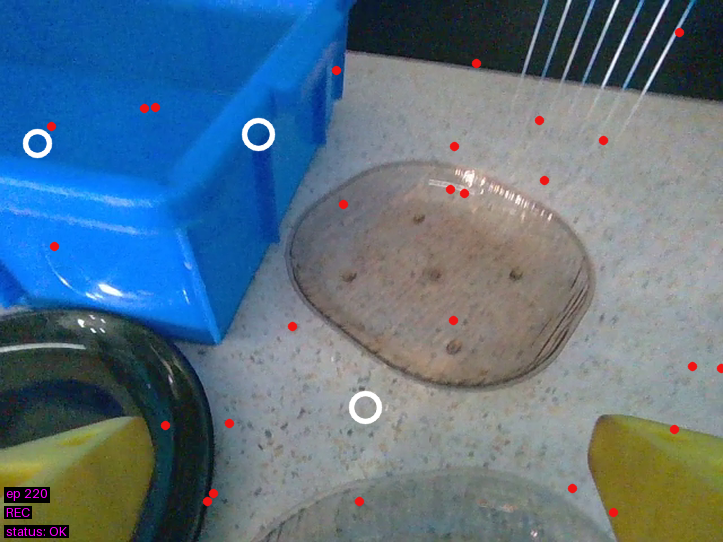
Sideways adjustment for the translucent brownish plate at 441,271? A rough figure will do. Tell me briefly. Around 4 cm right.
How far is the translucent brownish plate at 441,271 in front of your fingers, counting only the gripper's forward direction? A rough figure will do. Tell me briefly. Approximately 15 cm.
